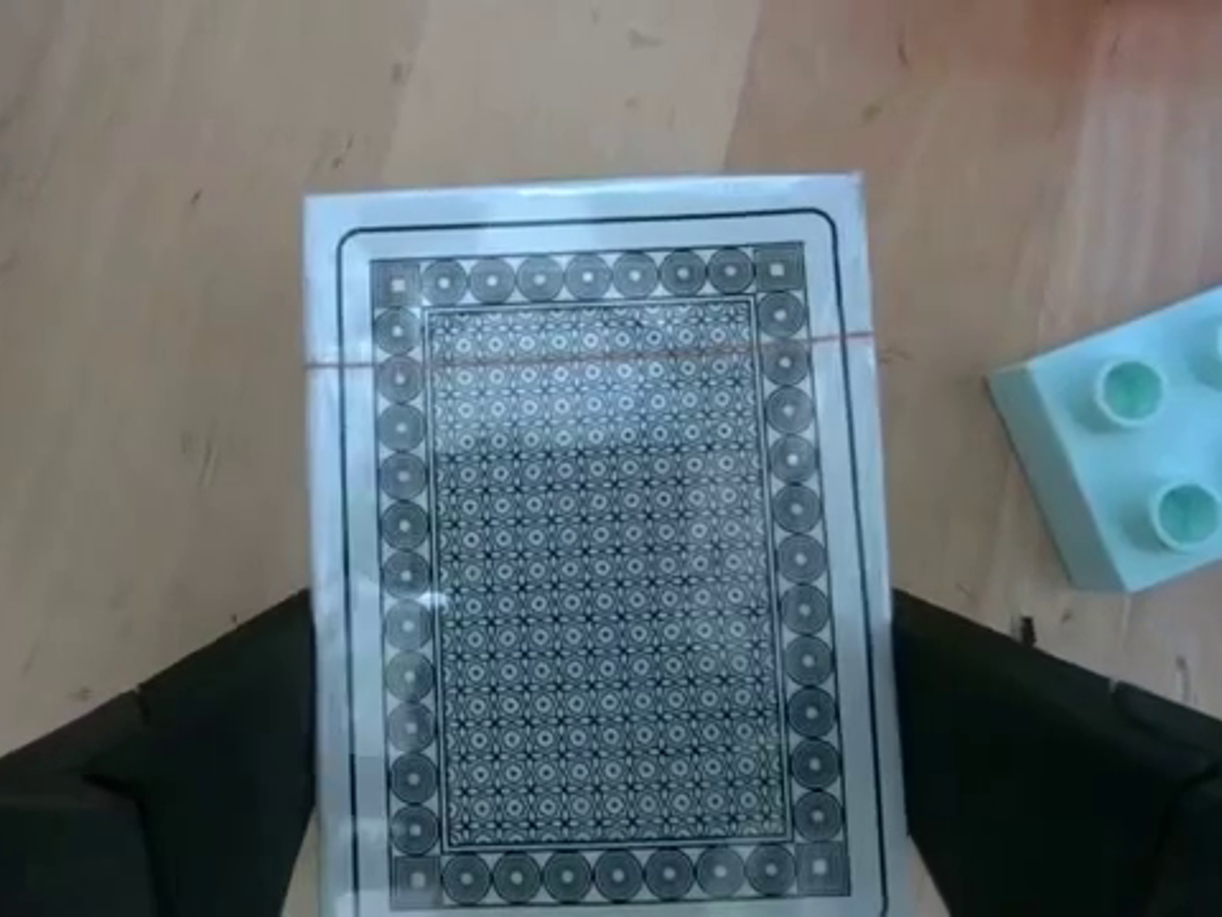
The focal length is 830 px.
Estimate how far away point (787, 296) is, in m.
0.094
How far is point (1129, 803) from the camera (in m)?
0.061
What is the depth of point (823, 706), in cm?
9.1
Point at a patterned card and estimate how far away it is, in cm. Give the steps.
Position in the image: (612, 722)
Edges: (316, 558), (881, 544)
Apparent span = sqrt((881 - 316)^2 + (558 - 544)^2) = 565 px
True span: about 6.3 cm
Depth = focal length * true span / apparent span = 830 * 6.3 / 565 = 9.3 cm
